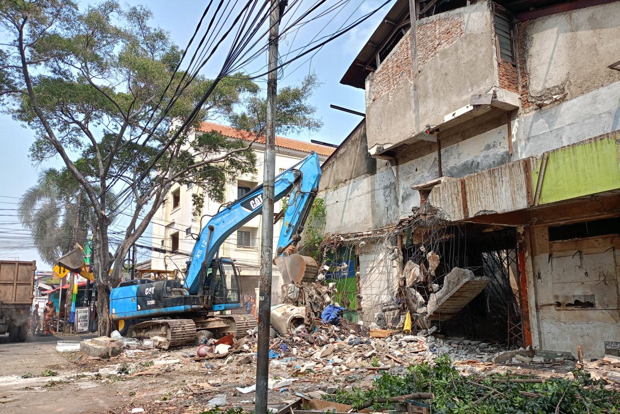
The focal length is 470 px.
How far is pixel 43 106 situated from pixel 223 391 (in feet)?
45.8

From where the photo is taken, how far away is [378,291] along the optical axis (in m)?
14.3

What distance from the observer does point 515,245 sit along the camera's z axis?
11.3 meters

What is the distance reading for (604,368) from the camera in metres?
7.85

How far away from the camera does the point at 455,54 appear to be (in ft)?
39.2

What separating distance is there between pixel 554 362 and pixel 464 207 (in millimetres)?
3550

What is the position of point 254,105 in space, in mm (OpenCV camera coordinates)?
(-2253, -4136, 19422)

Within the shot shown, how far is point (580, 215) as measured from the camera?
971cm

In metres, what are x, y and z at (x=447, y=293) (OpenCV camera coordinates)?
(3.24, 2.04, 11.20)

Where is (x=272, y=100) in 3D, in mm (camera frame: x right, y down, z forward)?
(-502, -1411, 6273)

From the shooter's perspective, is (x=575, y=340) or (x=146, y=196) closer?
(x=575, y=340)

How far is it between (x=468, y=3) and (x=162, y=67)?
427 inches

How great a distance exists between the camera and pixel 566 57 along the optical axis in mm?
10312

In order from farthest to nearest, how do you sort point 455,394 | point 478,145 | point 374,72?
point 374,72, point 478,145, point 455,394

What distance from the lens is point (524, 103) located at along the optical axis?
36.2 feet

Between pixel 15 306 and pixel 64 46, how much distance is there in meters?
9.55

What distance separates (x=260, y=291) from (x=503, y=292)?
10683 millimetres

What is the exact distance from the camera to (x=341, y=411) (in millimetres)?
5387

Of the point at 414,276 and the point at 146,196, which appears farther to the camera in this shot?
the point at 146,196

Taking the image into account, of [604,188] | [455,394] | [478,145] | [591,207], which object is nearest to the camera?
[455,394]

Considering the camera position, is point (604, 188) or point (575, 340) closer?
point (604, 188)

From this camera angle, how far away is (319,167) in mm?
11406

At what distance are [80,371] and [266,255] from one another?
22.1 ft
